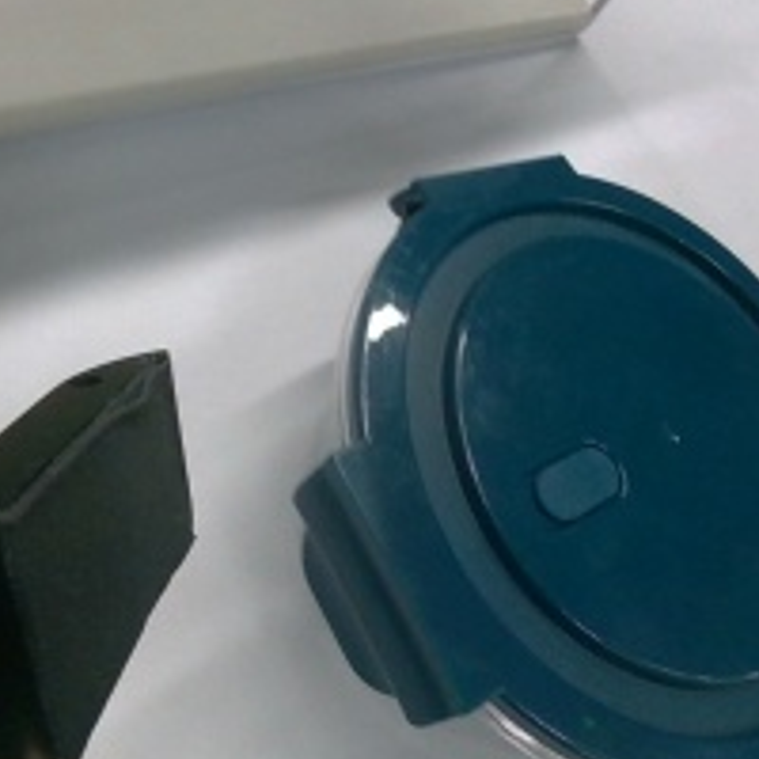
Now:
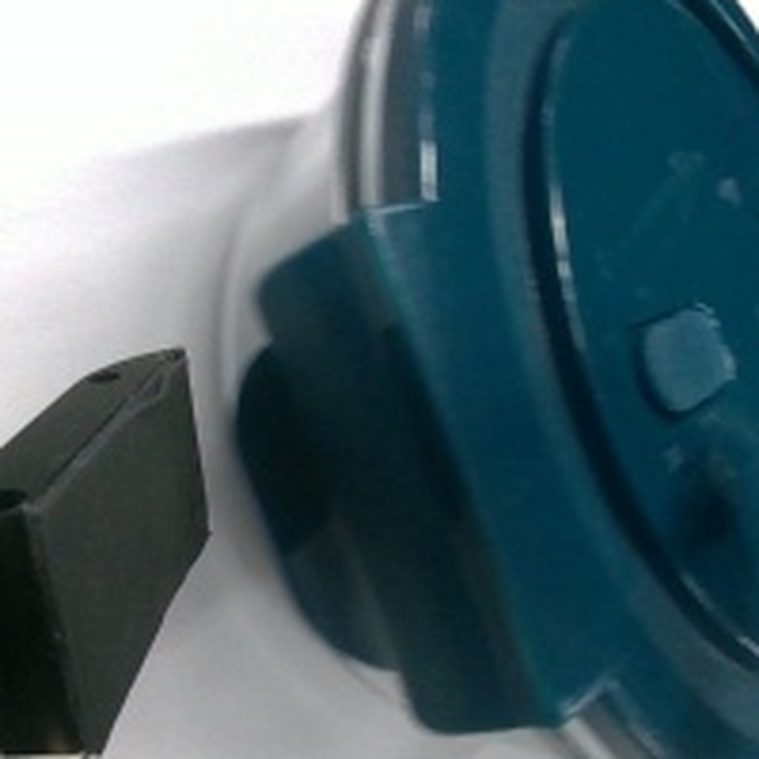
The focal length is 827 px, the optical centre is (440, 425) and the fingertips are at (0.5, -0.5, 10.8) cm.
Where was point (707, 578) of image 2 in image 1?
[596, 624]
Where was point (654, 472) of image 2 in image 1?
[547, 560]
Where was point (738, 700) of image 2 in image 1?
[642, 702]
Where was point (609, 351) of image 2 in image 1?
[516, 499]
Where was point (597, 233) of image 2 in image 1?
[497, 418]
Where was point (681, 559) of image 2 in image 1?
[571, 613]
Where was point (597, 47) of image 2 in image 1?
[513, 280]
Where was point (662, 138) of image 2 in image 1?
[570, 328]
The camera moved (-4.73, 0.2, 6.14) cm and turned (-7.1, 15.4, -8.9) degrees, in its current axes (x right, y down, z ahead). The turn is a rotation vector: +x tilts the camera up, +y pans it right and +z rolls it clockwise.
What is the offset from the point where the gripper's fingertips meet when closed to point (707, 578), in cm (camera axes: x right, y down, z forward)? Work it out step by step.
Same point in image 1: (596, 624)
Lens distortion: small
Without the rotation = (596, 624) rotated by (7.1, -15.4, 8.9) degrees = (348, 521)
Disparity in x = 348 - 707 = -359 px
Pixels from centre = 348 - 440 = -92 px
Depth = (focal length · move right - pixels from centre · move ahead) / disparity = (827 · (-4.73) - (-92) · 6.14) / (-359) = (-3911.71 - (-564.88)) / (-359) = -3346.83 / (-359) = 9.3 cm
Right of the camera = (x - centre x) · depth / focal length = (707 - 440) · 9.3 / 827 = 3.0 cm
Down from the camera = (y - centre y) · depth / focal length = (578 - 425) · 9.3 / 827 = 1.7 cm
From the fingertips = (right, down, depth) - fingertips = (3.0, 1.7, 9.3) - (0.5, -0.5, 10.8) = (2.5, 2.2, -1.5) cm
If I closed now, would that point be between the fingertips? maybe
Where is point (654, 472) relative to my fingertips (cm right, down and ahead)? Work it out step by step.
Same point in image 1: (547, 560)
Lens distortion: small
Without the rotation = (547, 560) rotated by (7.1, -15.4, 8.9) degrees = (310, 454)
Disparity in x = 310 - 654 = -344 px
Pixels from centre = 310 - 440 = -130 px
Depth = (focal length · move right - pixels from centre · move ahead) / disparity = (827 · (-4.73) - (-130) · 6.14) / (-344) = (-3911.71 - (-798.2)) / (-344) = -3113.51 / (-344) = 9.1 cm
Right of the camera = (x - centre x) · depth / focal length = (654 - 440) · 9.1 / 827 = 2.4 cm
Down from the camera = (y - centre y) · depth / focal length = (472 - 425) · 9.1 / 827 = 0.5 cm
From the fingertips = (right, down, depth) - fingertips = (2.4, 0.5, 9.1) - (0.5, -0.5, 10.8) = (1.9, 1.0, -1.7) cm
If I closed now, would that point be between the fingertips? yes
